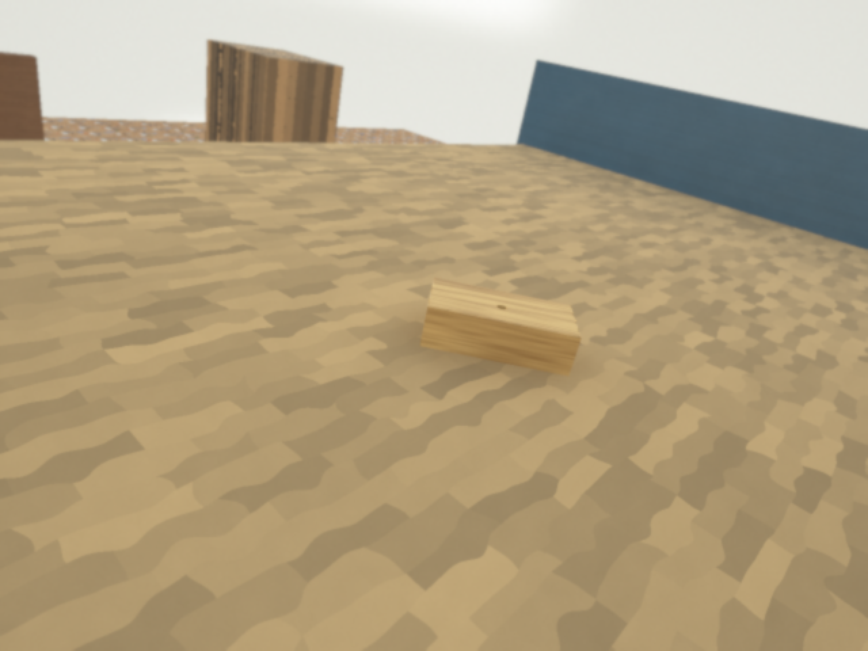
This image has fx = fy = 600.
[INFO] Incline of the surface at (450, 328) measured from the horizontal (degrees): 90°
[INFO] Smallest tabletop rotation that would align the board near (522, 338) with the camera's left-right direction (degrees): 4°
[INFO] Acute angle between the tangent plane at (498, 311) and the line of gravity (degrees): 89°
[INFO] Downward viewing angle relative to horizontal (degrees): 25°
